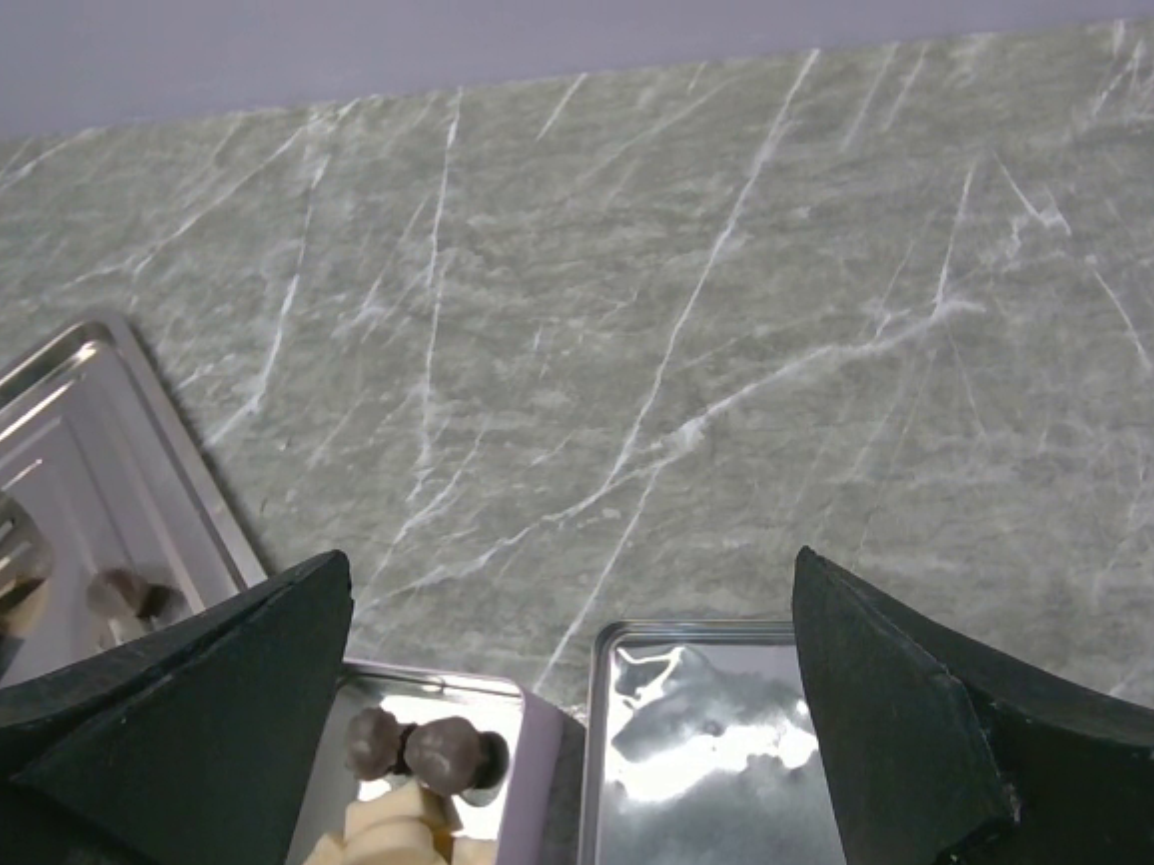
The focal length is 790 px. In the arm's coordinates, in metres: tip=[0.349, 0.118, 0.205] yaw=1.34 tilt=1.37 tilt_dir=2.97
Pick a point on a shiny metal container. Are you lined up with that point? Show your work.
Shiny metal container: pixel (709, 844)
Spot straight below the gripper: (718, 743)
Error right in the image: about -0.006 m
Error up in the image: about -0.036 m
Image right, in the arm's axes = (cos(yaw), sin(yaw)) = (cos(1.34), sin(1.34)) = (0.229, 0.973)
Image up, in the arm's axes = (-sin(yaw), cos(yaw)) = (-0.973, 0.229)
Move = error right * image right + error up * image up = -0.006 * (0.229, 0.973) + (-0.036) * (-0.973, 0.229) = (0.034, -0.014) m
Target = tip + move = (0.349, 0.118) + (0.034, -0.014) = (0.383, 0.104) m
Length of the move = sqrt(0.034^2 + (-0.014)^2) = 0.037 m
Lined up (within 0.02 m)? 0.037 >= 0.02, so no
